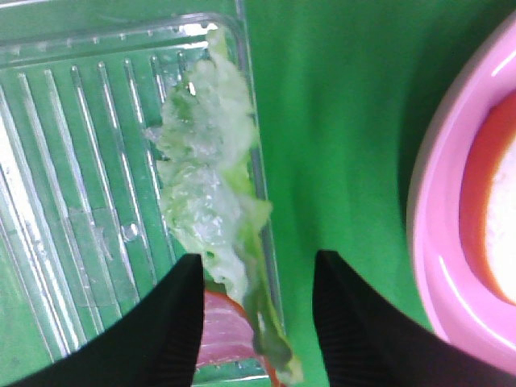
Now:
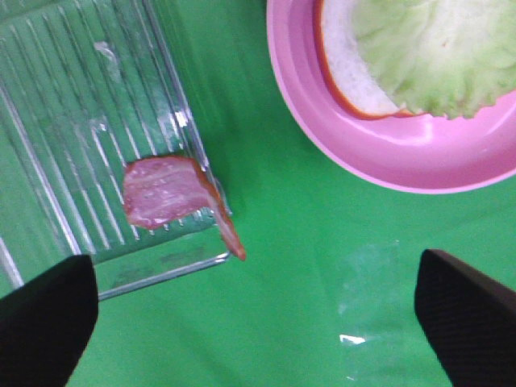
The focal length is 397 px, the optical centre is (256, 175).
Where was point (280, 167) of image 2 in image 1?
hidden
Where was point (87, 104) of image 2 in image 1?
[118, 202]
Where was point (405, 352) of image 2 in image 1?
out of view
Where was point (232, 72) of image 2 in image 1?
[335, 196]
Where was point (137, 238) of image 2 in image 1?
hidden
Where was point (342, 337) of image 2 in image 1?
out of view
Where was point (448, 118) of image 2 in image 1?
out of view
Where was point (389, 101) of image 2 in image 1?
out of view
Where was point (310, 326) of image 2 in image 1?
out of view
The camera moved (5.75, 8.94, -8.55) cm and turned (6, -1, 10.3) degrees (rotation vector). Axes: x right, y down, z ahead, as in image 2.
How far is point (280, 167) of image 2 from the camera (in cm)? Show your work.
In image 1: hidden, so can't triangulate
Depth by eye ≈ 27.9 cm
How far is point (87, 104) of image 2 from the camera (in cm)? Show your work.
In image 1: (118, 202)
Lens distortion: small
Without the rotation = (118, 202) rotated by (-6, 1, -10.3) degrees = (134, 268)
Disparity in y = 268 − 104 = 164 px
Pixels from centre = 268 − 175 = 93 px
Depth = (focal length × move down − pixels from centre × move ahead) / disparity = (397 × 8.94 − 93 × (-8.55)) / 164 = (3549.18 − (-795.15)) / 164 = 4344.33 / 164 = 26.5 cm
